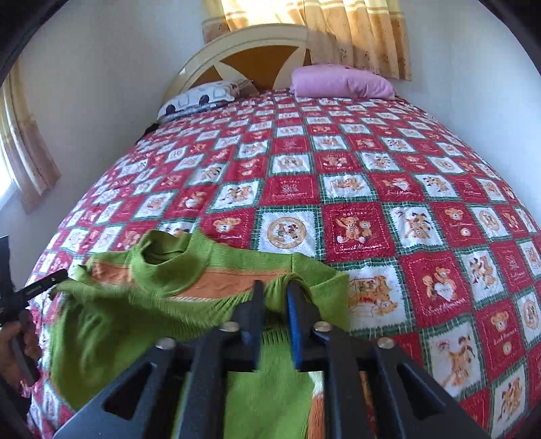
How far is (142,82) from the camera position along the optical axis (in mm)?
1159

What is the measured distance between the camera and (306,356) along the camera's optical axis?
6.1cm

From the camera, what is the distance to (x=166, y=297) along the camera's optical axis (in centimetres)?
22.3

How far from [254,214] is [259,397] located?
0.774 feet

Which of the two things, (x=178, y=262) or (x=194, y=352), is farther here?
(x=178, y=262)

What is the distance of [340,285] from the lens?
7.34 inches

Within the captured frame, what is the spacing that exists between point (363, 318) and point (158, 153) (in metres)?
0.81

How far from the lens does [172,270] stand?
23.2 cm

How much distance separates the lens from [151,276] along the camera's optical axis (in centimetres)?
22.6

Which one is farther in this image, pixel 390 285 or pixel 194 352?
pixel 390 285

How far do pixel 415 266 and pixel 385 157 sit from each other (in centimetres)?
27.4

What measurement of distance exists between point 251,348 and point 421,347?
0.18m

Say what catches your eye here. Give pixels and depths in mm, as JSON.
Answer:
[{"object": "patterned pillow", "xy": [200, 98], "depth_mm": 1001}, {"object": "collar", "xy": [158, 256], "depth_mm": 259}, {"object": "pink pillow", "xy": [342, 82], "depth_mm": 763}, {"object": "hem", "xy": [152, 304], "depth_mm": 173}]

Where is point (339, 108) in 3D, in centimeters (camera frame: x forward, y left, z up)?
(68.4, -26.4, 49.2)

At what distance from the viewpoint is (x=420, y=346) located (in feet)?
0.45

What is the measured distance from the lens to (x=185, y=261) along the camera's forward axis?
0.795ft

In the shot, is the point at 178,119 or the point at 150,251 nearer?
the point at 150,251

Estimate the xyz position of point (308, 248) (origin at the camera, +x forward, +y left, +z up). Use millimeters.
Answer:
(246, -43, -19)
